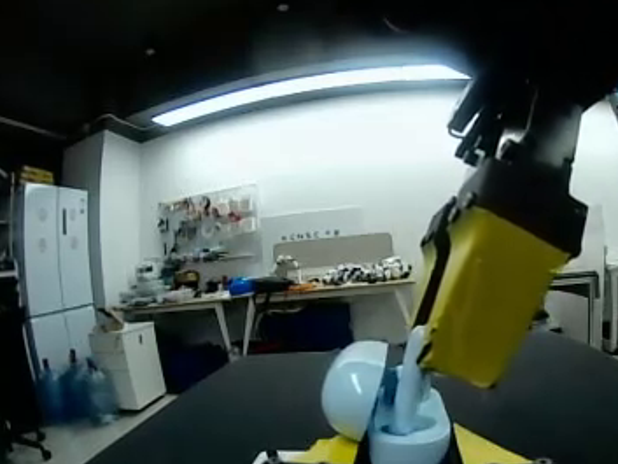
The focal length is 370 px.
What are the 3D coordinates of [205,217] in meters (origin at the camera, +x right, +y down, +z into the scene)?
(-1.034, -0.160, 3.582)

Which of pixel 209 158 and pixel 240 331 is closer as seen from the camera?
pixel 240 331

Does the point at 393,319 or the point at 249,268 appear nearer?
the point at 393,319

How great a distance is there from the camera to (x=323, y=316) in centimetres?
288.0

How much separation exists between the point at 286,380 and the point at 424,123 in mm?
3069

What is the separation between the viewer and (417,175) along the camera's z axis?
311.7 cm

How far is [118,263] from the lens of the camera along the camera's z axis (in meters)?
3.440

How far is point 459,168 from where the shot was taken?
3.020 metres

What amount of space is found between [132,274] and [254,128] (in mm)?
1922

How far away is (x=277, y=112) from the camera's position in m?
3.539

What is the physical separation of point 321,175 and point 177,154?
1649mm

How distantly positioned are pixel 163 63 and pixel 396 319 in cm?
342.4

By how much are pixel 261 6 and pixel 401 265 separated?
101.84 inches

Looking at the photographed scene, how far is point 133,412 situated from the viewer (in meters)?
2.384

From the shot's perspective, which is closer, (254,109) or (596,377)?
(596,377)

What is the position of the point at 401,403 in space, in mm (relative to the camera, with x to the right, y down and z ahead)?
(25, 49, 94)

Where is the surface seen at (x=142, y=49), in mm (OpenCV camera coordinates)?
(-1851, -1901, 3249)

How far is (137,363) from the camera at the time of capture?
2.477 m

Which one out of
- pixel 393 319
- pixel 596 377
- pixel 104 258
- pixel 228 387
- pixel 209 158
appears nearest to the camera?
pixel 596 377

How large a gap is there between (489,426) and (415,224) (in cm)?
287.2

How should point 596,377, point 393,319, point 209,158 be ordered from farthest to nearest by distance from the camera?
1. point 209,158
2. point 393,319
3. point 596,377

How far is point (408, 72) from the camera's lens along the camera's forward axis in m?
2.778

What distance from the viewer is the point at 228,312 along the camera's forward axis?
10.556 ft
